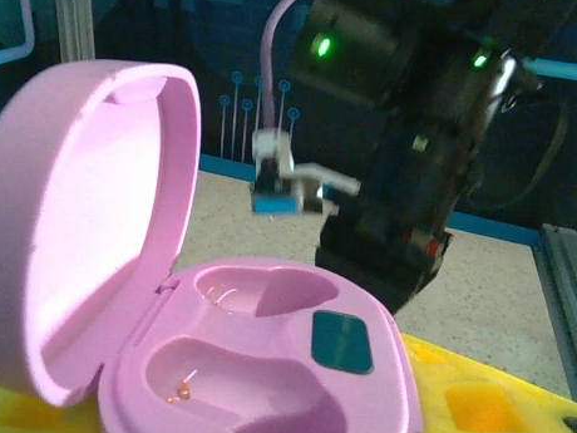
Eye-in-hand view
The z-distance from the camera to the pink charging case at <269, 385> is 7.4 centimetres.
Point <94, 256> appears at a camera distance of 9.8 centimetres.
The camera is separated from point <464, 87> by 27.0 centimetres.
